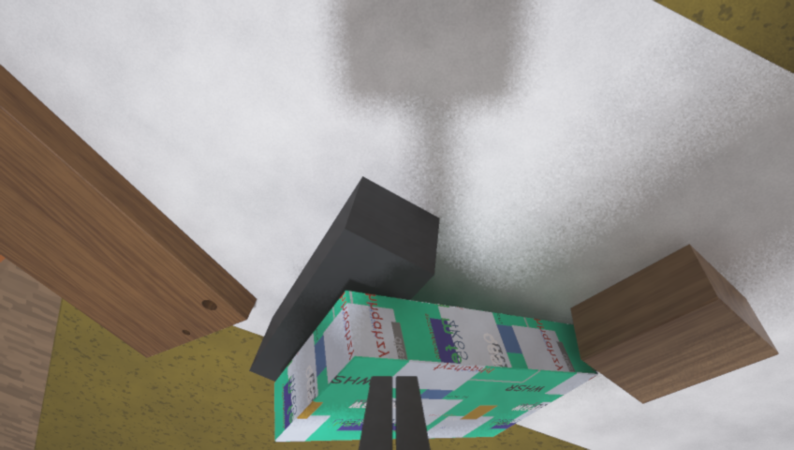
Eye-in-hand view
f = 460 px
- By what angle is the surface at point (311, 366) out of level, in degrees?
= 69
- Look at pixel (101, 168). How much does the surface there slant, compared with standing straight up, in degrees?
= 0
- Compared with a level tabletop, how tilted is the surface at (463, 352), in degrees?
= 90
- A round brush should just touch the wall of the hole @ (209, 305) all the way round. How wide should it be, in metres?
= 0.008
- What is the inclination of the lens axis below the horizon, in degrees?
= 50
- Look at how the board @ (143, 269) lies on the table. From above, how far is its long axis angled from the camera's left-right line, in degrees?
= 57
